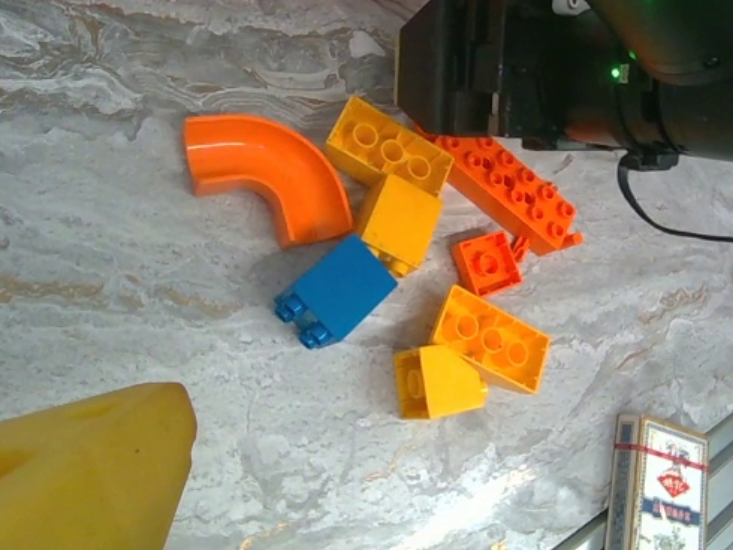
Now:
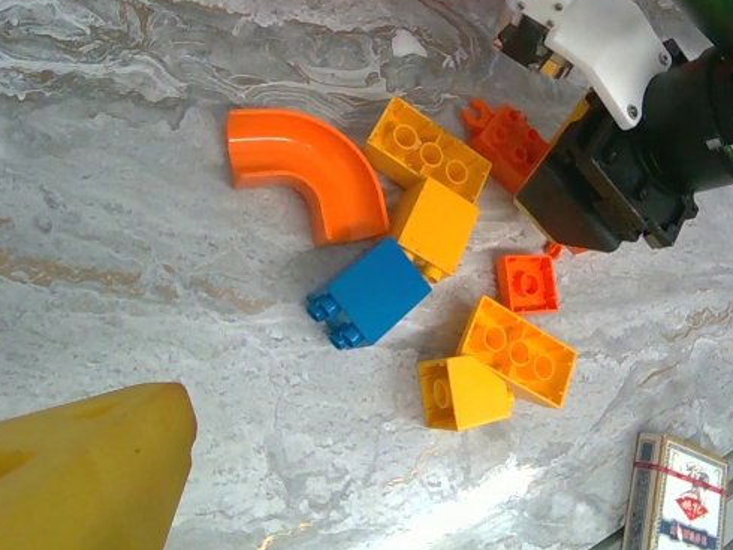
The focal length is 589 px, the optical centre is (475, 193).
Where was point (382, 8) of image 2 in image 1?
[337, 10]
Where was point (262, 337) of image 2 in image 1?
[231, 340]
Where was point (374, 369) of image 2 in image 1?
[347, 367]
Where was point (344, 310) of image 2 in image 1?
[310, 309]
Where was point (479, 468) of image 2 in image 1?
[458, 459]
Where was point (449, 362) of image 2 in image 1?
[421, 351]
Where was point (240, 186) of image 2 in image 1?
[200, 192]
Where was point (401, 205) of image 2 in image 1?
[365, 203]
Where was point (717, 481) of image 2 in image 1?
[697, 458]
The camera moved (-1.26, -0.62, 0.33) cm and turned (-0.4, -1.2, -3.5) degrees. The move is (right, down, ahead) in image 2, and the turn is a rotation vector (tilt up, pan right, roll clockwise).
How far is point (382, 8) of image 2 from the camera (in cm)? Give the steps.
Match in image 1: (337, 10)
Lens distortion: small
Corrected for the turn = (337, 10) rotated by (0.4, 1.2, 3.5) degrees = (361, -1)
Shift in x = 361 - 382 = -21 px
Pixels from centre = 361 - 475 = -114 px
Depth = (focal length * move right - pixels from centre * move ahead) / shift = (589 * (-1.26) - (-114) * 0.33) / (-21) = (-742.14 - (-37.62)) / (-21) = -704.52 / (-21) = 33.5 cm
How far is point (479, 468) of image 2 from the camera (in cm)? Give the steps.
Match in image 1: (458, 459)
Lens distortion: small
Corrected for the turn = (458, 459) rotated by (0.4, 1.2, 3.5) degrees = (454, 453)
Shift in x = 454 - 479 = -25 px
Pixels from centre = 454 - 475 = -21 px
Depth = (focal length * move right - pixels from centre * move ahead) / shift = (589 * (-1.26) - (-21) * 0.33) / (-25) = (-742.14 - (-6.93)) / (-25) = -735.21 / (-25) = 29.4 cm
